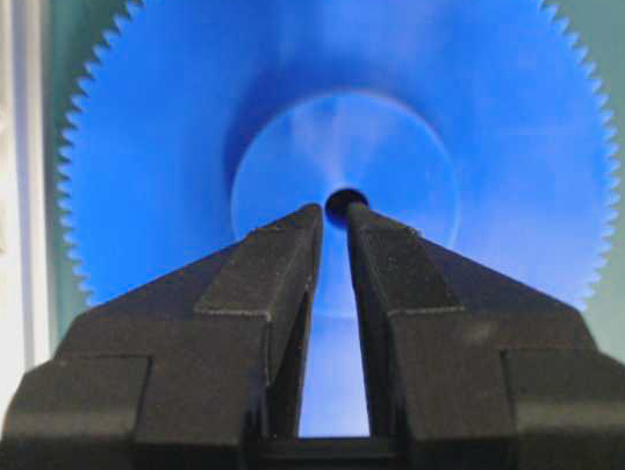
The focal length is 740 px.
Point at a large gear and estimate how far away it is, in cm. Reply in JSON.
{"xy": [345, 63], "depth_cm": 20.3}
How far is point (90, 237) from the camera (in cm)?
21.0
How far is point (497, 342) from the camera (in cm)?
9.0
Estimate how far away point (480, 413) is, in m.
0.079
